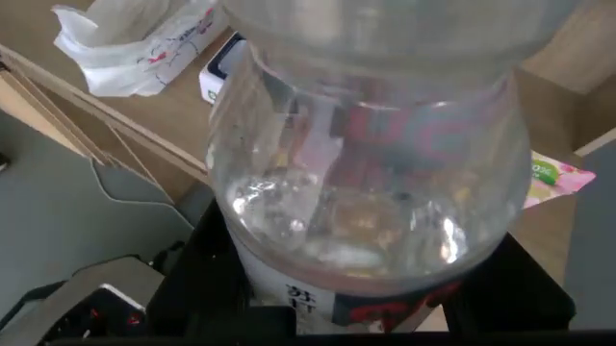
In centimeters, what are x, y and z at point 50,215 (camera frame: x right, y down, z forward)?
(-90.1, 15.7, 108.6)

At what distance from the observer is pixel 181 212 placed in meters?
1.120

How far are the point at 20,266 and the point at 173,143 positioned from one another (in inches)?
38.59

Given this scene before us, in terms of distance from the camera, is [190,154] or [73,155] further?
[73,155]

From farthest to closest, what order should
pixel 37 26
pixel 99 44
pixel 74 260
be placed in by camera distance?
pixel 74 260, pixel 37 26, pixel 99 44

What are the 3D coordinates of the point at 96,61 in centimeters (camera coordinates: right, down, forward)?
(-29.7, -15.3, 43.7)

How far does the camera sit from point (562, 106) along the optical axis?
56.4 cm

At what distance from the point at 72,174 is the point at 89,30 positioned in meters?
0.956

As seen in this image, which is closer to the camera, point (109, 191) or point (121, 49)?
point (121, 49)

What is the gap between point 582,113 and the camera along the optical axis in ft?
1.770

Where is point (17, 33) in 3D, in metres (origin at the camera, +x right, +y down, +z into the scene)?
(-0.505, -0.239, 0.542)

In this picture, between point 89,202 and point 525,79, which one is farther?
point 89,202

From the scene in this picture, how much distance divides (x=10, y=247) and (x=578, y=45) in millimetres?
1596

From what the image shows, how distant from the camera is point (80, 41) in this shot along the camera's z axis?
16.17 inches

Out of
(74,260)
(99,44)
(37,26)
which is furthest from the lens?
(74,260)

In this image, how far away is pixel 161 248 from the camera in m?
1.065

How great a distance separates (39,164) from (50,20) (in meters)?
0.841

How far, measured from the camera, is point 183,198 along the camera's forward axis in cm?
114.3

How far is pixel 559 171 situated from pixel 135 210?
47.04 inches

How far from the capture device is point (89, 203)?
3.651 ft

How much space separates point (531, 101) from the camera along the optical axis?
0.562 metres

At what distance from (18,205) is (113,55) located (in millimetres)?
1031

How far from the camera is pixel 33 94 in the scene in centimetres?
84.7
